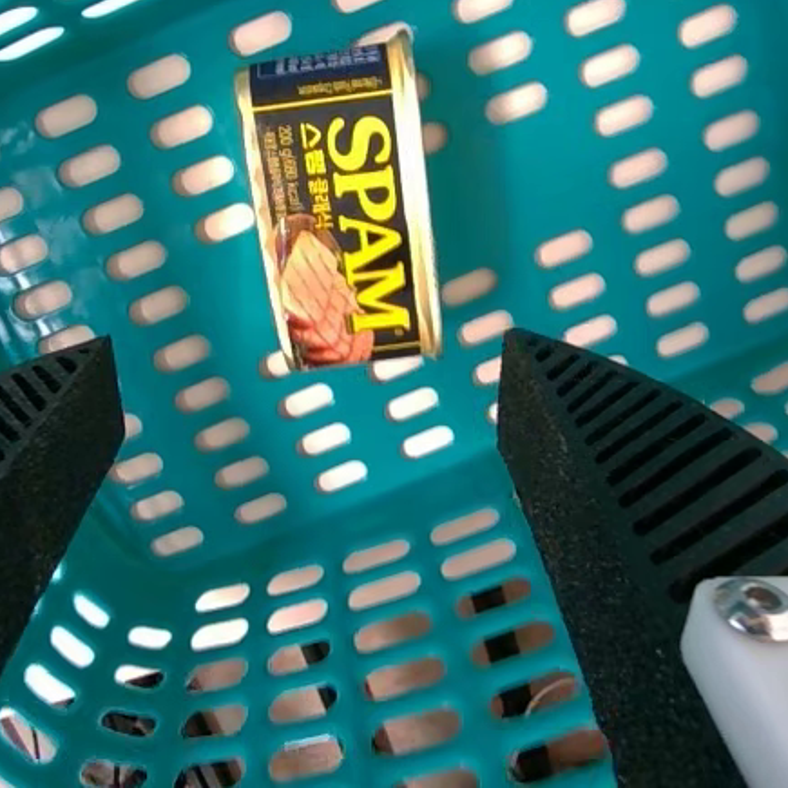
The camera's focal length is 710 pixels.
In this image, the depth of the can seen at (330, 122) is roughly 19.7 centimeters.
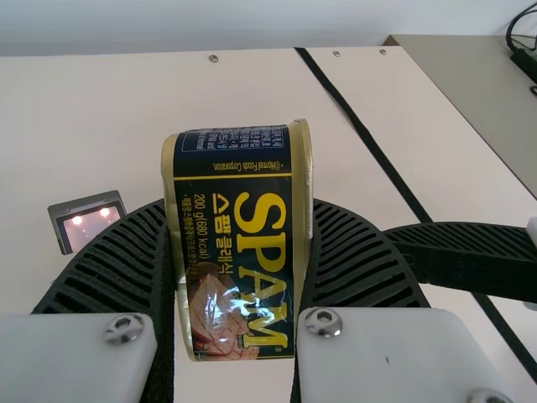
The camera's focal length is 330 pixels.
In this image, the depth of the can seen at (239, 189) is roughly 10.7 centimeters.
